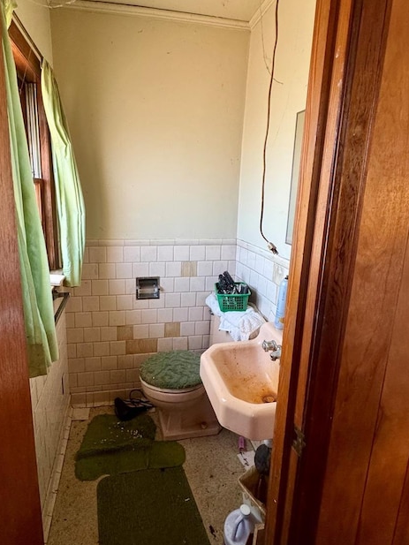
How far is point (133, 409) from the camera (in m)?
1.999
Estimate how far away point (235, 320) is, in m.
1.636
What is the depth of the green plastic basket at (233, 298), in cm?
176.5
